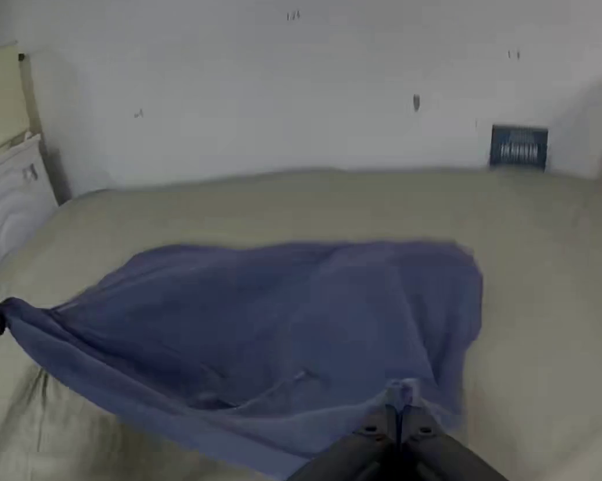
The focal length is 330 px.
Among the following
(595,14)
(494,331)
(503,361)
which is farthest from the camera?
(595,14)

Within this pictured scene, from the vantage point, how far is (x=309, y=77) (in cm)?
89.0

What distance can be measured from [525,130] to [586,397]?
0.81m

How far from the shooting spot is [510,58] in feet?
2.21

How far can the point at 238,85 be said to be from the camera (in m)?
0.96

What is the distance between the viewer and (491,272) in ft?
1.26

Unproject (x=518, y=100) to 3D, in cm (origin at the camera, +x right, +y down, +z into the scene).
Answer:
(56.6, -41.0, 72.2)

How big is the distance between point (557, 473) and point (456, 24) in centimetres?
94.8

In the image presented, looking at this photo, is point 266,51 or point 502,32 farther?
point 266,51

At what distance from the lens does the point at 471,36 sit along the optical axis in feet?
2.25

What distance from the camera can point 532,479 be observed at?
0.17 metres

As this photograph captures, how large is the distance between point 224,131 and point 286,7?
1.413 feet

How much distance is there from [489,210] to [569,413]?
407 mm

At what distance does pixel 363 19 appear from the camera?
76.0 cm

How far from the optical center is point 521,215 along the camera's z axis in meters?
0.49

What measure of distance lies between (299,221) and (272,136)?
0.49 m

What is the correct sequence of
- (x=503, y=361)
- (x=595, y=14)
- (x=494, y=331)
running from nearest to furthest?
(x=503, y=361) → (x=494, y=331) → (x=595, y=14)

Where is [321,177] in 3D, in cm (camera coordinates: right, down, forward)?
(4.8, -15.5, 81.7)

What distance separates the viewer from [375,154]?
3.108ft

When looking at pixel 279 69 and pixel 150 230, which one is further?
pixel 279 69

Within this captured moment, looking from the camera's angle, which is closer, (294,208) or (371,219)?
(371,219)

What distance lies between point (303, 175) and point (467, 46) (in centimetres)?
55.7

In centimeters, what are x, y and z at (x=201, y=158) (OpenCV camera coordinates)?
(-35.9, -28.6, 113.7)
